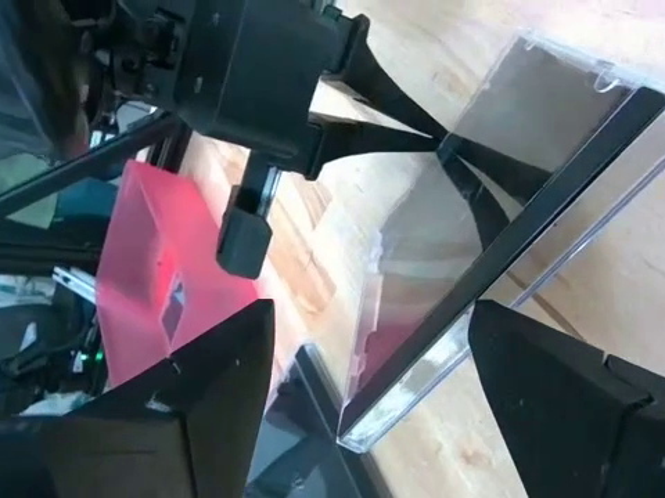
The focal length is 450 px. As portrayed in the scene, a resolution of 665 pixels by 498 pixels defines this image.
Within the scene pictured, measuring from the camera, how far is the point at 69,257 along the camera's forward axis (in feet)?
1.89

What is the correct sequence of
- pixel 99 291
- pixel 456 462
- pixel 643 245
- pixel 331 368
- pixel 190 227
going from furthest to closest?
pixel 99 291 → pixel 190 227 → pixel 331 368 → pixel 456 462 → pixel 643 245

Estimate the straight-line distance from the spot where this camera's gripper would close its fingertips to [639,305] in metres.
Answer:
0.10

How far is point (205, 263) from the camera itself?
38.0 cm

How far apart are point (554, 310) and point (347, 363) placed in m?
0.13

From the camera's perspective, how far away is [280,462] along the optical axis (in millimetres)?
303

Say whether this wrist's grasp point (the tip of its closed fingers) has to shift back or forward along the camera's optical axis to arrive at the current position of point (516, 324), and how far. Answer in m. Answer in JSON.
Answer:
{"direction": "back", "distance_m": 0.021}

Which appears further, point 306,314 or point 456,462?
point 306,314

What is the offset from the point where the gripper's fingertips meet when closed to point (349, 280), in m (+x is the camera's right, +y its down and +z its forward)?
(-0.002, 0.001, 0.160)

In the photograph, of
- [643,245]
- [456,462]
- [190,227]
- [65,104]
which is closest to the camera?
[65,104]

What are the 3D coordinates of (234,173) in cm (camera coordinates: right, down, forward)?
(-8.7, -6.8, 40.4)

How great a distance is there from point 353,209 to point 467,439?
0.456 ft

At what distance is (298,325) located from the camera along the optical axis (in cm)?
30.5

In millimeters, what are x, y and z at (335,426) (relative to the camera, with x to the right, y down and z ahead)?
(2, 104, 263)

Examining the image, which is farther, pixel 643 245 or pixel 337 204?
pixel 337 204

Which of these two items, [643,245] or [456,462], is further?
[456,462]

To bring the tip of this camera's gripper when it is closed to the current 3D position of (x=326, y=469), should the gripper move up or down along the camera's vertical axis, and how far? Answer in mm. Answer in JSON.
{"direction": "down", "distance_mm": 113}

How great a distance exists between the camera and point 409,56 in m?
0.25

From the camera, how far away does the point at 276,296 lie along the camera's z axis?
1.088 feet

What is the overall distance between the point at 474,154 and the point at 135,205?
44.8 cm

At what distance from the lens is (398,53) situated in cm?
25.3

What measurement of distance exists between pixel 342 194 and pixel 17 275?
0.48 meters

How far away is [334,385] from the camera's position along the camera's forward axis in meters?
0.27

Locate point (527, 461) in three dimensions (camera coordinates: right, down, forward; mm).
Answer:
(36, 40, 83)

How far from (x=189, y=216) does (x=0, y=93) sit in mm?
328

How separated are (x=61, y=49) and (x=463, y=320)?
118 millimetres

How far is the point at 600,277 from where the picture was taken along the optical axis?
0.531ft
